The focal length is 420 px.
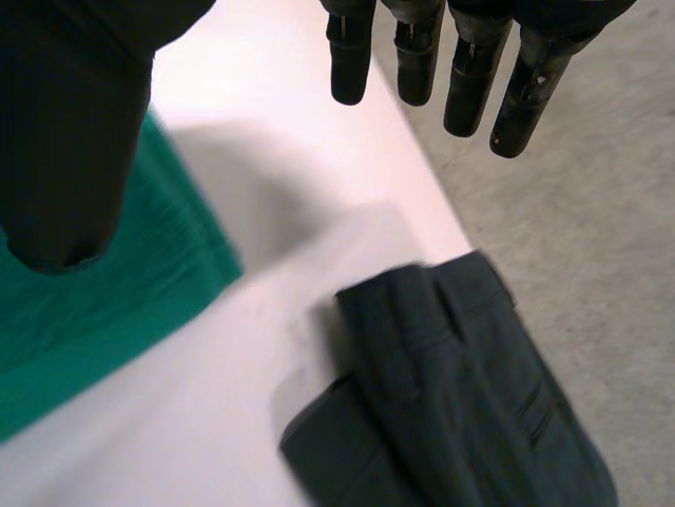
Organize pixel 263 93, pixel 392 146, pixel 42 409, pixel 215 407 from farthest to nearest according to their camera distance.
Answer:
pixel 392 146 → pixel 263 93 → pixel 215 407 → pixel 42 409

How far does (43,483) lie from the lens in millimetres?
115

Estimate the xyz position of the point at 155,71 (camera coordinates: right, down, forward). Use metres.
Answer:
(-0.088, -0.089, 0.205)

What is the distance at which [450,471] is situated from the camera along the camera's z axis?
17.0cm

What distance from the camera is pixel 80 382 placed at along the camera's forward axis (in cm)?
13.0

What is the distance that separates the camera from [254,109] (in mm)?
262

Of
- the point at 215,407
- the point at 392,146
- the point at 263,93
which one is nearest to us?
the point at 215,407

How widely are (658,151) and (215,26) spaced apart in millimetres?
460

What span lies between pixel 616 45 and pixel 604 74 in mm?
27

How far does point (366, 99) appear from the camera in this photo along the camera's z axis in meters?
0.44

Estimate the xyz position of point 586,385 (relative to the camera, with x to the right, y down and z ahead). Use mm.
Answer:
(348, 185, 565)

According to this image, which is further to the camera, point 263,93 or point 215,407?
point 263,93

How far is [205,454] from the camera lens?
0.15 m

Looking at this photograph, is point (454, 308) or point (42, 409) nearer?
point (42, 409)

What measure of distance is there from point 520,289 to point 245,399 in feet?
1.56

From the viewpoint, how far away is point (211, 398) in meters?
0.17

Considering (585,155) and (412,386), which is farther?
(585,155)

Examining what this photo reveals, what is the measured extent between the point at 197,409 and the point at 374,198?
0.24m

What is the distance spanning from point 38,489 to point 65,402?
2.3cm

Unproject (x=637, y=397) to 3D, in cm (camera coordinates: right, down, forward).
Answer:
(40.1, 19.5, 54.3)

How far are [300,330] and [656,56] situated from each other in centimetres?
45.8

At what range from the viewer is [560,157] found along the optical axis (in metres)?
0.48

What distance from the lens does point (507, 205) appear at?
1.719 feet
